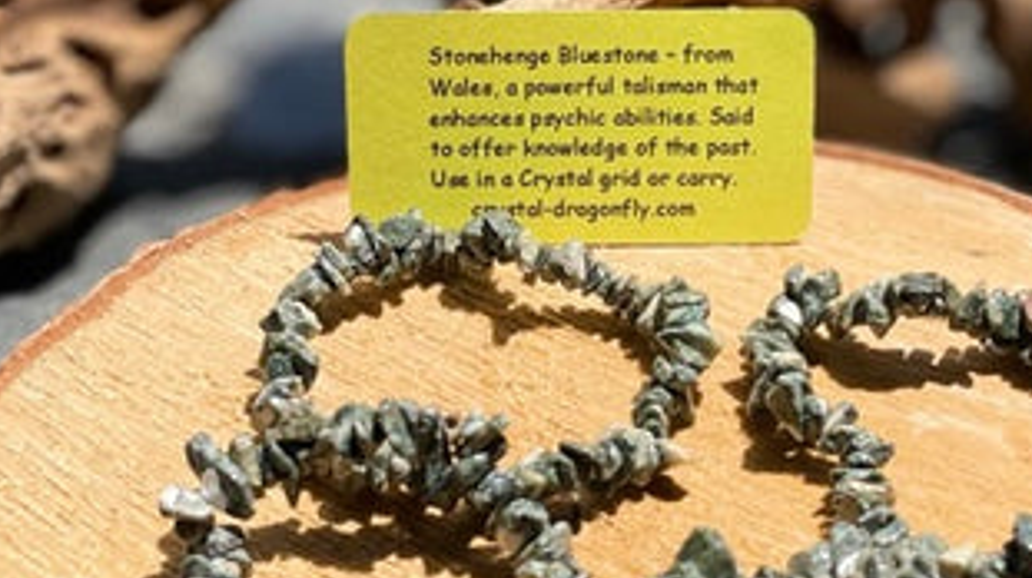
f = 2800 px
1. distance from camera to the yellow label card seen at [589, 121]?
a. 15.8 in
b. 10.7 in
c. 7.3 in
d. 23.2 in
a.
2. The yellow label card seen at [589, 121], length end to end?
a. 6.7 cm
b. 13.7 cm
a.
